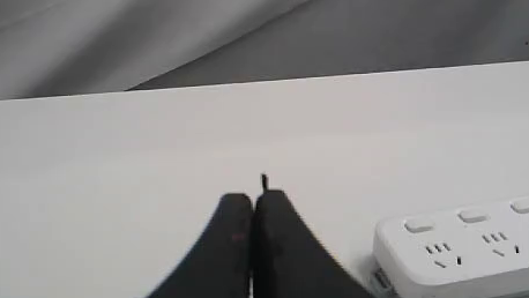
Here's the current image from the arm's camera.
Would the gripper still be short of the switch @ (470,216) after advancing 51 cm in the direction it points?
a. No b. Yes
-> a. No
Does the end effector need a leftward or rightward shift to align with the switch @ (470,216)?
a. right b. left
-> a. right
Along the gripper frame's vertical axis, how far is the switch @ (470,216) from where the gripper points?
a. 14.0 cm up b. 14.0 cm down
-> b. 14.0 cm down
